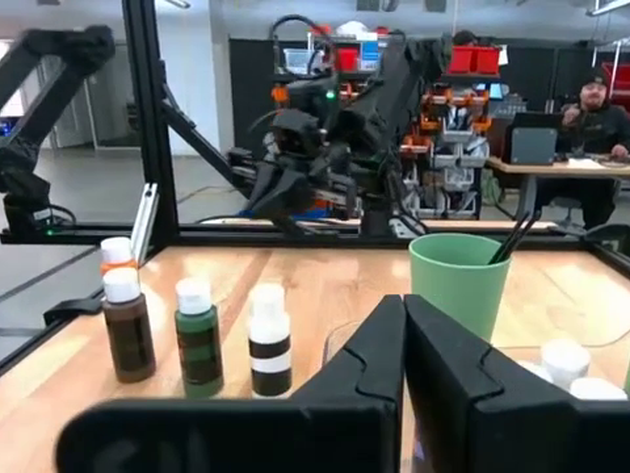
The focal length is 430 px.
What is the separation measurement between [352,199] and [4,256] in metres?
3.35

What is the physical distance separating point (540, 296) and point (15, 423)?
1.810 feet

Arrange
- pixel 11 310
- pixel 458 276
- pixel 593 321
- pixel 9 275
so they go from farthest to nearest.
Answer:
pixel 9 275 > pixel 11 310 > pixel 593 321 > pixel 458 276

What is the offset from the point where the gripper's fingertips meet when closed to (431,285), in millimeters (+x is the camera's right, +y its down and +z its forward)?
(72, 21, 231)

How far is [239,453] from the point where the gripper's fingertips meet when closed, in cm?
7.6

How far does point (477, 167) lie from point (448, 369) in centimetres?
223.0

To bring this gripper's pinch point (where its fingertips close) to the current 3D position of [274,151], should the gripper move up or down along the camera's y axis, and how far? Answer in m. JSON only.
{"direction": "up", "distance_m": 0.125}

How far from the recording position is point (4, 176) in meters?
0.72

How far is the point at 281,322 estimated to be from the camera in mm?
340

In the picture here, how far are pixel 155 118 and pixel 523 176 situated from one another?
2062 mm

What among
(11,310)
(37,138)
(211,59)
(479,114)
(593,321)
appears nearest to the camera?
(593,321)

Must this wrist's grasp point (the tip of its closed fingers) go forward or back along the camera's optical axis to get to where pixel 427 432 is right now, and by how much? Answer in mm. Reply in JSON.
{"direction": "back", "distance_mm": 29}

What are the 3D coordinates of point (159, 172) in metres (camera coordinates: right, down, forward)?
(-0.240, -0.099, 0.696)

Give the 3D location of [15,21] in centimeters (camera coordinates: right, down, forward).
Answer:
(-276.9, -199.8, 429.3)

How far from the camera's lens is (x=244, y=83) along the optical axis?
3.74m

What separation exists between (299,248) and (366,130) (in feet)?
0.73

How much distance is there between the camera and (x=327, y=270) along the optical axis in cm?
62.9

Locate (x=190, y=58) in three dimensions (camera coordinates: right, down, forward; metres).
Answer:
(-1.288, -1.872, 4.656)

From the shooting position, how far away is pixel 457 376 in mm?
62

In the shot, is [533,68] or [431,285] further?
[533,68]

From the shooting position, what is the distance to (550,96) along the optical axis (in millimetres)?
3811

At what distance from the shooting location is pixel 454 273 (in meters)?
0.32

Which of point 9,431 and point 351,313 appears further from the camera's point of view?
point 351,313

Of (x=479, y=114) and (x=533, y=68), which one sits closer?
(x=479, y=114)

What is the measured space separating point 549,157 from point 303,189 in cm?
195.0

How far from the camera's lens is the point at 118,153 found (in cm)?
542.5

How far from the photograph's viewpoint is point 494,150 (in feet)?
7.03
